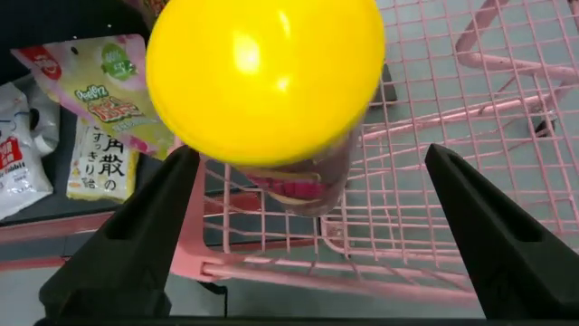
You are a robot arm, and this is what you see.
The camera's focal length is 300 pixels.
Pixel (305, 43) has a depth from the camera of 76 millimeters.
The photo places the yellow lid at (261, 77) at a depth of 76 millimeters.
In camera coordinates, pixel (310, 84) has a depth of 76 millimeters.
The 3D distance between the yellow lid at (261, 77) and pixel (310, 84) comes to 13 millimeters.
The direct distance between pixel (301, 68) and pixel (174, 293) works out to 973 millimeters.
